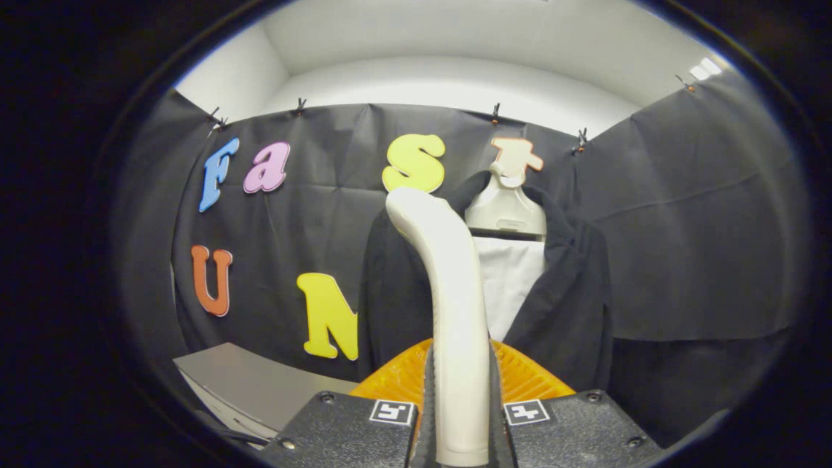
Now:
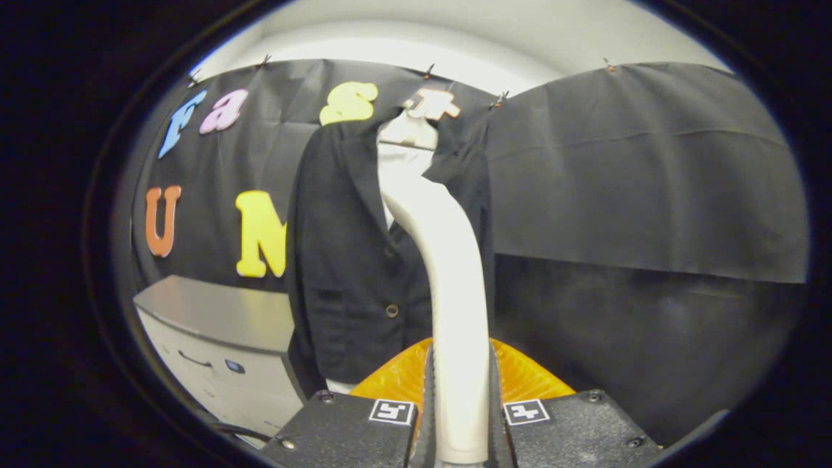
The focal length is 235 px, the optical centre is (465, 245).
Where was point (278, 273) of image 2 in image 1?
[351, 357]
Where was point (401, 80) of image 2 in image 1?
[468, 128]
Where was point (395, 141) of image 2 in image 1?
[492, 228]
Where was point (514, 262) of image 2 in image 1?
[627, 345]
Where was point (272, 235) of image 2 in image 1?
[342, 321]
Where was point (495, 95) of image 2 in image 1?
[575, 136]
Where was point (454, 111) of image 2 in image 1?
[537, 163]
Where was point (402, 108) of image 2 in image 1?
[490, 174]
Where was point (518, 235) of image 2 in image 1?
[635, 317]
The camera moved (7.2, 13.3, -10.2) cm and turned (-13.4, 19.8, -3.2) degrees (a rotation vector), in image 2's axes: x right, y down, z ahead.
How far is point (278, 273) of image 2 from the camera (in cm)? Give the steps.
Match in image 1: (351, 357)
Lens distortion: too large to triangulate
Depth ≈ 54.7 cm
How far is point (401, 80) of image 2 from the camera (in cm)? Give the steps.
Match in image 1: (468, 128)
Lens distortion: too large to triangulate
Depth ≈ 66.3 cm
